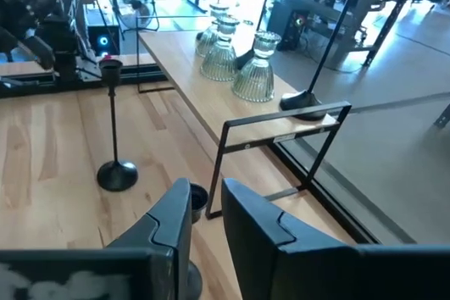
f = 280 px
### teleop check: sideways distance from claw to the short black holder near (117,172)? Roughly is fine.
Left 124 mm

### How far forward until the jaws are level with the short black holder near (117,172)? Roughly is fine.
~321 mm

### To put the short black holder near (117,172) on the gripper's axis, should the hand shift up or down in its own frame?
Down

